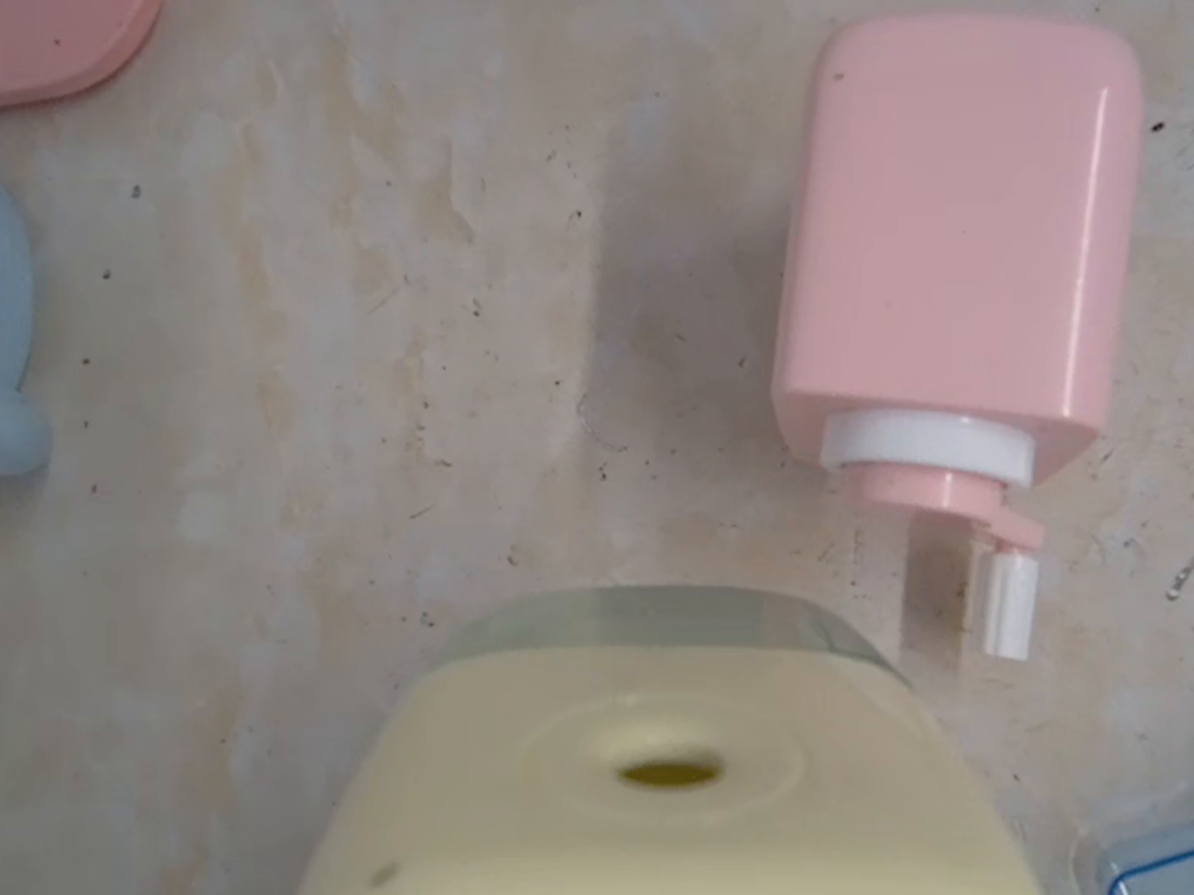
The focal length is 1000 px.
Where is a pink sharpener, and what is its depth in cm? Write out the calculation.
Pixel: (955, 282)
Edge pixels: (781, 309), (1114, 349)
Size in the image = sqrt((1114 - 781)**2 + (349 - 309)**2) = 335 px
Physical size ~ 4.9 cm
Distance from the camera = focal length * physical size / size in the image = 1000 * 4.9 / 335 = 14.6 cm
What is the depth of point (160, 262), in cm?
26.4
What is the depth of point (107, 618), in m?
0.253
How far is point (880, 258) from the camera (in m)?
0.154
